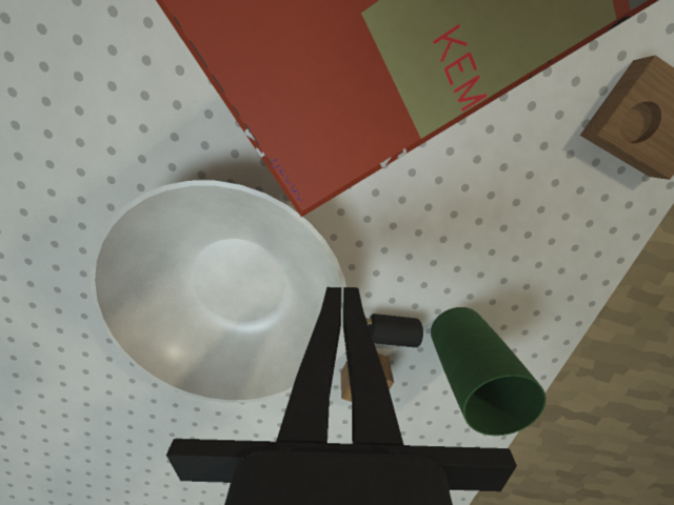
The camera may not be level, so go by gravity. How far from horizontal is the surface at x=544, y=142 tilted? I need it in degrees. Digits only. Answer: 0
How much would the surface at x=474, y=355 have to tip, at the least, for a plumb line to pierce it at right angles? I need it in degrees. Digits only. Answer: 89
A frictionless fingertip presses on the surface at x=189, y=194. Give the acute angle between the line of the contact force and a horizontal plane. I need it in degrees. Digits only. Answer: 32
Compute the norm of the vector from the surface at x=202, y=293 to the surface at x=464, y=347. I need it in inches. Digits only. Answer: 8.0
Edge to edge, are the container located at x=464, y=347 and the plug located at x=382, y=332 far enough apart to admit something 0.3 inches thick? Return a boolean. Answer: True
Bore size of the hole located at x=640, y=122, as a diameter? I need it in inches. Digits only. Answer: 1.0
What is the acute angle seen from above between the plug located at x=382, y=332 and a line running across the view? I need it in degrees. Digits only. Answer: 8
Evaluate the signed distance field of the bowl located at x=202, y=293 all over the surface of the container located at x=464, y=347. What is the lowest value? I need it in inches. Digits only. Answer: 3.1
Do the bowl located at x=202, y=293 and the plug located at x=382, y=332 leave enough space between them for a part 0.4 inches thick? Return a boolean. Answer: True
